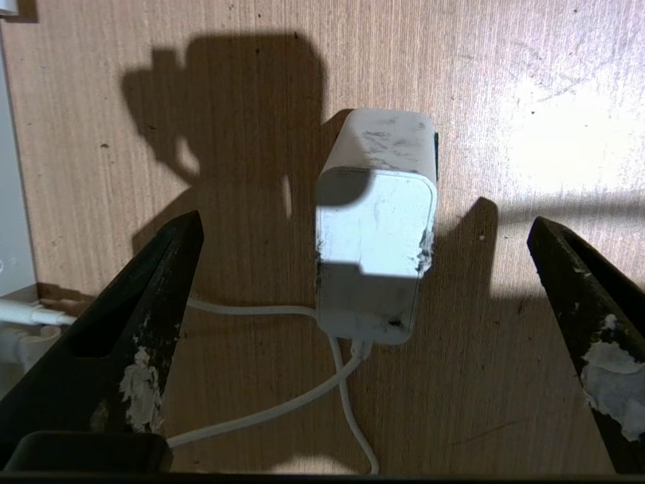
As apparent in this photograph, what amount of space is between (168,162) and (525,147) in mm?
132

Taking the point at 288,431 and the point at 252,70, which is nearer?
the point at 252,70

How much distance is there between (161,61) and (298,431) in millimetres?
165

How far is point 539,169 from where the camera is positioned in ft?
0.502

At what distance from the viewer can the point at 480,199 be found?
15.9 centimetres

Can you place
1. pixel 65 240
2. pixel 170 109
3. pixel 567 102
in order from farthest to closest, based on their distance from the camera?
pixel 65 240 → pixel 170 109 → pixel 567 102

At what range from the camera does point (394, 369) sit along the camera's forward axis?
182 mm

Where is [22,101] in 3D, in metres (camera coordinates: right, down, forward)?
(-0.117, -0.055, 0.172)

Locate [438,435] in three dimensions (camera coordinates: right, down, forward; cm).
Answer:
(5.1, 8.5, 18.9)

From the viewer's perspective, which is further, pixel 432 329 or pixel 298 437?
pixel 298 437

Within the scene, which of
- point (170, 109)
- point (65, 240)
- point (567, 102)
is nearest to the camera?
point (567, 102)

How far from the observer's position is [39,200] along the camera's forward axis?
0.184 meters

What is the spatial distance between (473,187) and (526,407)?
0.096m

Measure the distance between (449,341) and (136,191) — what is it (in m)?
0.140

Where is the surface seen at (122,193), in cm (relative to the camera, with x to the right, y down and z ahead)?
(-8.1, -1.9, 17.8)

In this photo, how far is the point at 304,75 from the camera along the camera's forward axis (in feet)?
0.510

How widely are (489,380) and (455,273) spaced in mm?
50

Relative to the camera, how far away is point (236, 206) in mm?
173

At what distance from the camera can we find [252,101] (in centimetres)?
16.1

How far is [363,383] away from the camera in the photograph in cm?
18.5

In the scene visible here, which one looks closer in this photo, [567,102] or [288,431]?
[567,102]

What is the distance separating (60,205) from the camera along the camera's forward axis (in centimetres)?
18.4

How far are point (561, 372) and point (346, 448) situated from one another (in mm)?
98
